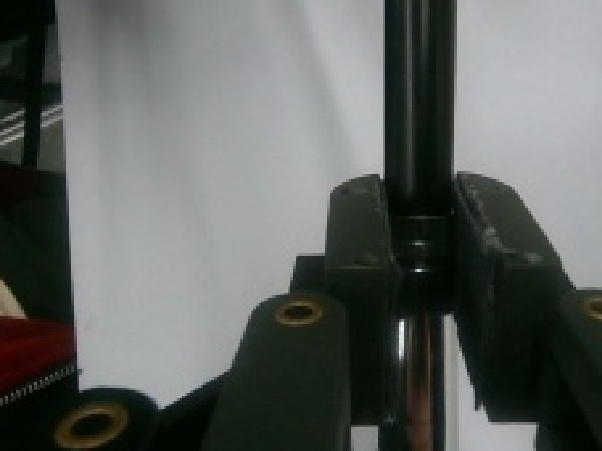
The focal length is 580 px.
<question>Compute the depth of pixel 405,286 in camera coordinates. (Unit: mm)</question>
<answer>Approximately 90 mm.</answer>
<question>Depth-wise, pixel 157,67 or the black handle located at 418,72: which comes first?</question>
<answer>The black handle located at 418,72, by the look of it.</answer>
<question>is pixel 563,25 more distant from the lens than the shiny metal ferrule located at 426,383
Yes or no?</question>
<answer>Yes.</answer>
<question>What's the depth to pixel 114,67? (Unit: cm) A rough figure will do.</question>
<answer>I'd estimate 35 cm.</answer>
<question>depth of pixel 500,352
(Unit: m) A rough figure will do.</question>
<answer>Estimated at 0.07 m.</answer>
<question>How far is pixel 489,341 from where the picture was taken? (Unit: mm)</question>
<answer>Its depth is about 74 mm.</answer>
